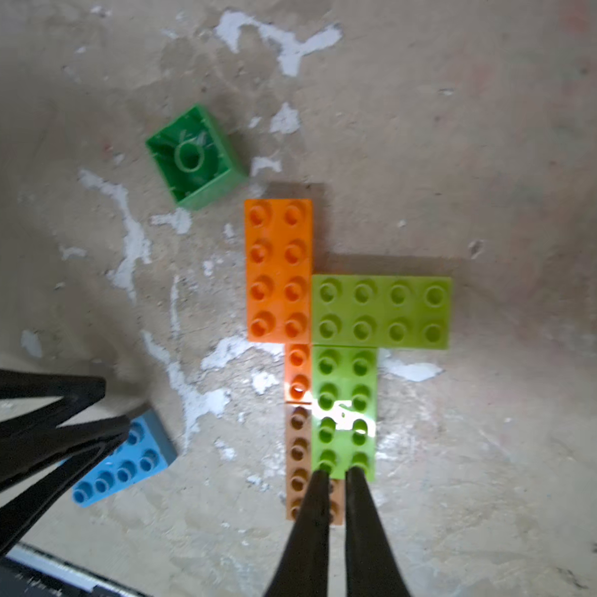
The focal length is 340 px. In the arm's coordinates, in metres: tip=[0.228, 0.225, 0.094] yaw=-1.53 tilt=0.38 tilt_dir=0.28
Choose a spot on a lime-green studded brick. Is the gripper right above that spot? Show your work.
Lime-green studded brick: at (344, 393)
Spot straight below the gripper: (349, 396)
Error right in the picture ≈ -0.003 m
Error up in the picture ≈ 0.001 m
Picture right, in the arm's axes = (cos(yaw), sin(yaw)) = (cos(-1.53), sin(-1.53)) = (0.041, -0.999)
Picture up, in the arm's axes = (-sin(yaw), cos(yaw)) = (0.999, 0.041)
Move = error right × picture right + error up × picture up = -0.003 × (0.041, -0.999) + 0.001 × (0.999, 0.041) = (0.001, 0.003) m
New position = tip + move = (0.228, 0.225) + (0.001, 0.003) = (0.229, 0.228) m
Length of the move = √(0.001² + 0.003²) = 0.003 m
Lined up (within 0.02 m)? 0.003 < 0.02, so yes
